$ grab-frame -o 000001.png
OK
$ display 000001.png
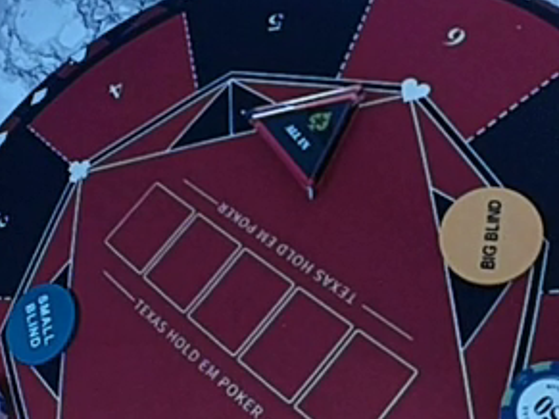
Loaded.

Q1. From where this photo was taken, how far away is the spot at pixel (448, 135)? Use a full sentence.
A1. Seen from the camera, the spot at pixel (448, 135) lies at a depth of 13.0 inches.

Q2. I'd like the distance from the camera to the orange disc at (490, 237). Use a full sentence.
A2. Judging by eye, the orange disc at (490, 237) is 11.6 inches from the camera.

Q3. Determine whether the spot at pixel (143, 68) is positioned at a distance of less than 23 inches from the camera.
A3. Yes

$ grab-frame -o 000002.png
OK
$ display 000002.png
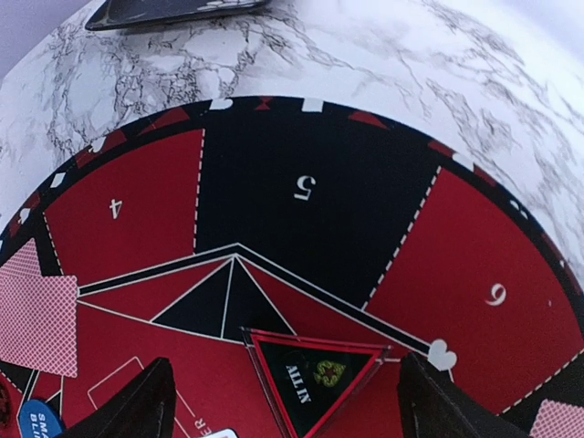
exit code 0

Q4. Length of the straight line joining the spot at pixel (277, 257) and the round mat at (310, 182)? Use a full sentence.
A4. Between the spot at pixel (277, 257) and the round mat at (310, 182), the distance is 1.7 inches.

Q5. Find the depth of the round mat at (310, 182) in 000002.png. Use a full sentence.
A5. The distance from the camera to the round mat at (310, 182) in 000002.png is 6.5 inches.

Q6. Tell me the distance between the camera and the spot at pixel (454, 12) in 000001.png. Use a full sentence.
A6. The distance from the camera to the spot at pixel (454, 12) in 000001.png is 14.5 inches.

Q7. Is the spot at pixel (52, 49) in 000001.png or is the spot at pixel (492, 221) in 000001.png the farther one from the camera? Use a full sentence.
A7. Between the spot at pixel (52, 49) in 000001.png and the spot at pixel (492, 221) in 000001.png, the greater distance from the camera belongs to the spot at pixel (52, 49) in 000001.png.

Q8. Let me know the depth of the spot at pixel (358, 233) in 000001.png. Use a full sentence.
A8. From where the picture was taken, the spot at pixel (358, 233) in 000001.png is about 12.6 inches away.

